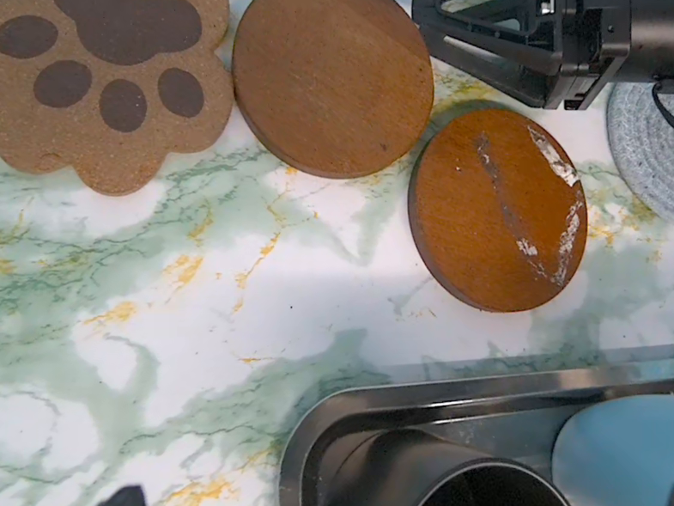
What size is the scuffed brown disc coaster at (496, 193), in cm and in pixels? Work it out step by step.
True size ≈ 10.8 cm
Opposite edges: (497, 108), (497, 311)
Apparent size = 311 − 108 = 203 px
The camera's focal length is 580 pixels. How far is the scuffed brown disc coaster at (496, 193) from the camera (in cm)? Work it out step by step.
Distance from the camera = focal length × true size ÷ apparent size = 580 × 10.8 ÷ 203 = 30.9 cm
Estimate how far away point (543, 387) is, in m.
0.31
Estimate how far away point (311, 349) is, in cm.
28.3
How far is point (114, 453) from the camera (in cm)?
24.6
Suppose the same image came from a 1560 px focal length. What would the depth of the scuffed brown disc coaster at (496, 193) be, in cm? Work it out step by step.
Distance from the camera = focal length × true size ÷ apparent size = 1560 × 10.8 ÷ 203 = 83.0 cm
